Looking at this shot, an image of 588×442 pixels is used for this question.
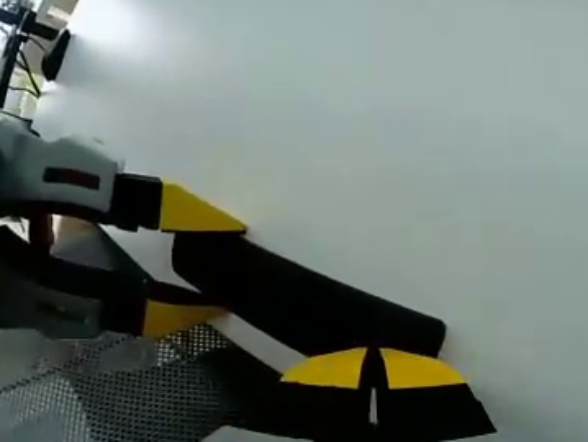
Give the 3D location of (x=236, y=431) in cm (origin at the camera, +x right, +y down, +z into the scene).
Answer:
(-1.5, 4.6, 6.6)

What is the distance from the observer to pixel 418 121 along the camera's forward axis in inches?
5.32

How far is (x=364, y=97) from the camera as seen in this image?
0.150m

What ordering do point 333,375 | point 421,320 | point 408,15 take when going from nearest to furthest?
1. point 333,375
2. point 421,320
3. point 408,15

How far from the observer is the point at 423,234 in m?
0.132

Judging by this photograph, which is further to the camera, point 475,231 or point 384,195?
point 384,195

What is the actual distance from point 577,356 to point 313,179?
0.462 ft

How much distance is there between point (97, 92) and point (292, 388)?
380 millimetres

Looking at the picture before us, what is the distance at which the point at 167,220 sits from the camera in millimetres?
140

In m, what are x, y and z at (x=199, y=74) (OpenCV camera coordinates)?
(-0.070, -0.098, 0.219)

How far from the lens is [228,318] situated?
0.583 feet

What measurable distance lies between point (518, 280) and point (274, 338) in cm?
10.9

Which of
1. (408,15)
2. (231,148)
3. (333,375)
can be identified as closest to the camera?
(333,375)

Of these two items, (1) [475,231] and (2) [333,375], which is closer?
(2) [333,375]

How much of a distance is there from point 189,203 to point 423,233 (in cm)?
10.0

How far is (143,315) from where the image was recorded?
14.5 cm

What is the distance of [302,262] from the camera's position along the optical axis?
6.42 inches

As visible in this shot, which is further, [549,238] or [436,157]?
[436,157]

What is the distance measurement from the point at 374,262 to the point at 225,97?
0.134m

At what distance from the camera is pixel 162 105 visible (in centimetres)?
24.0

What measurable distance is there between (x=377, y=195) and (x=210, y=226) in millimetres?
77

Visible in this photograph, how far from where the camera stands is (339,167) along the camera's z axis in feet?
0.508

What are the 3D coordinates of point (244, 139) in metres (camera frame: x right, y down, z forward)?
(-0.028, -0.044, 0.188)
